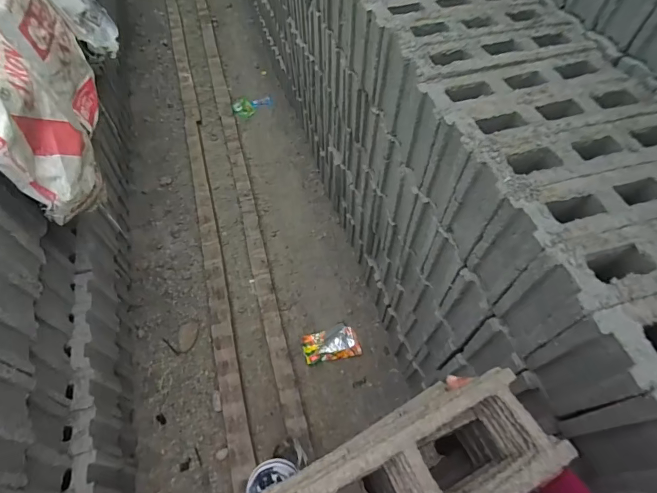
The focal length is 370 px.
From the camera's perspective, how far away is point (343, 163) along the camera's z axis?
1407mm

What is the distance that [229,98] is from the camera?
2244 millimetres

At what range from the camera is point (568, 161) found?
0.585 m

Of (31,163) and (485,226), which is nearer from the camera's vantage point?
(485,226)

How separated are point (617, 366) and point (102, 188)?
3.804ft

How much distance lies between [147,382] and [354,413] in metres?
0.766

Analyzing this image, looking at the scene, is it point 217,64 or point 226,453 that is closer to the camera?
point 226,453

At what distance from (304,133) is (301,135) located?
23 millimetres

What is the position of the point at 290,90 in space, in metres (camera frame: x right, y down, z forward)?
(-0.210, -0.858, 2.054)

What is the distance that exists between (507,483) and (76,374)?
102.1 cm

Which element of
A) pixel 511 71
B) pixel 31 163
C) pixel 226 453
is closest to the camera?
pixel 511 71

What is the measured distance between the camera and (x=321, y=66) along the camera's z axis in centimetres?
133.5

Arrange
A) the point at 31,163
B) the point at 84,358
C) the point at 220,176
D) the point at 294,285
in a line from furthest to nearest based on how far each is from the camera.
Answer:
the point at 220,176 > the point at 294,285 > the point at 84,358 > the point at 31,163

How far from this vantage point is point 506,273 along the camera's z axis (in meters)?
0.612

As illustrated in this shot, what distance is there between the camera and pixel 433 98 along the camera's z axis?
68.0 centimetres

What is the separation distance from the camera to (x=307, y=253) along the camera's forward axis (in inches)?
66.21

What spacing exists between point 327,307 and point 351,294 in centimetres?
11.7

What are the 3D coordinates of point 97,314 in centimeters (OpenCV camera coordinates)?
(-68.3, 20.1, 110.1)

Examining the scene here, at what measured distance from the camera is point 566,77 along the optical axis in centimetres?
71.5

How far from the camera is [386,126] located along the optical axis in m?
0.917

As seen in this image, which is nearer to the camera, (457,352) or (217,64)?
(457,352)

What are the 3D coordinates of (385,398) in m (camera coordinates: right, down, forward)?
(0.206, 0.552, 1.358)

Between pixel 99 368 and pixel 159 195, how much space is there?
1033 millimetres
